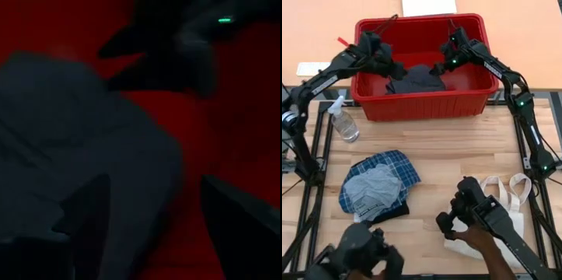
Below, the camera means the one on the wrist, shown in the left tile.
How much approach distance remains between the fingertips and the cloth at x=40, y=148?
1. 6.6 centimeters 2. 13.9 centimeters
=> 2
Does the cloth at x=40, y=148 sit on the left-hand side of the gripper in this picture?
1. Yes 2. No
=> 1
